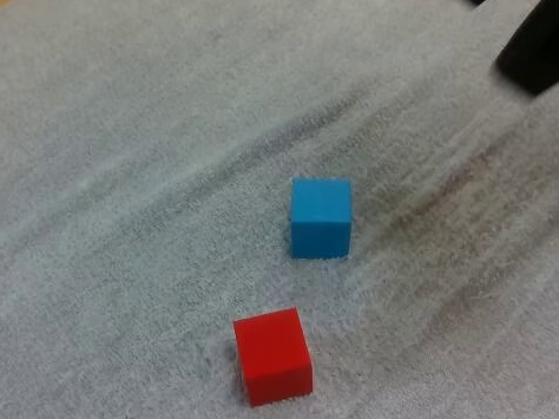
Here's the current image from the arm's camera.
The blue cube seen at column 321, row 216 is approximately 4 centimetres in width.
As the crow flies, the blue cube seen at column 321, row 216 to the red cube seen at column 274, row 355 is 10 centimetres.
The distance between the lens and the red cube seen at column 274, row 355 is 39 centimetres.
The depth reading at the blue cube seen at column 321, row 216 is 45 centimetres.
